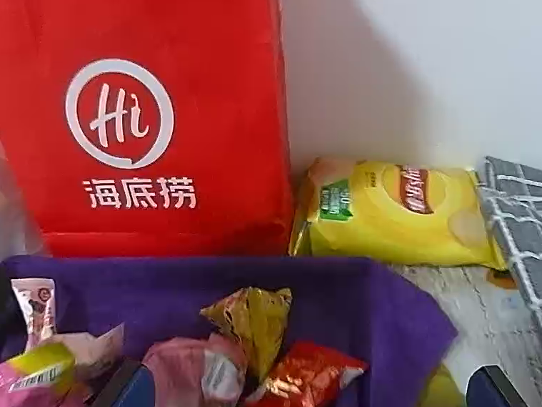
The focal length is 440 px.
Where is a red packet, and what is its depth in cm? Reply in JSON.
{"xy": [303, 382], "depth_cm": 26.4}
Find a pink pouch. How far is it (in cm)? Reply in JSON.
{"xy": [196, 385], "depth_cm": 24.4}
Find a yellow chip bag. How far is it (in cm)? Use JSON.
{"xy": [396, 214], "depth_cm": 36.3}
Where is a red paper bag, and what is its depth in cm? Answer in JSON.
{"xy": [139, 100], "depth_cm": 26.1}
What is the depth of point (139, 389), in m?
0.096
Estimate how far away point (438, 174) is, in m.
0.395
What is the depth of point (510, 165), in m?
0.422
